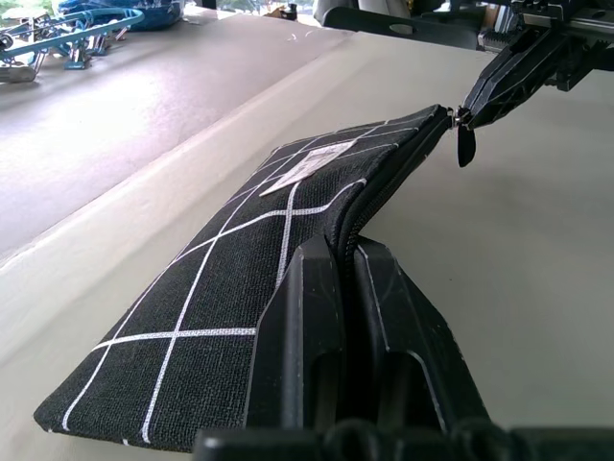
Query: In terms of depth, which comes first from the camera: the spot at pixel (145, 171) or the spot at pixel (168, 311)?
Result: the spot at pixel (168, 311)
Query: What's the depth to the spot at pixel (132, 103)?
Result: 0.359m
Query: What distance is the spot at pixel (142, 230) from the camera at?
Result: 0.225m
Query: Measured from the camera, is the spot at pixel (17, 310) farther than the spot at pixel (114, 384)? Answer yes or no.
Result: yes
Query: How far from the camera would you say the spot at pixel (254, 367) is?
Result: 0.061m
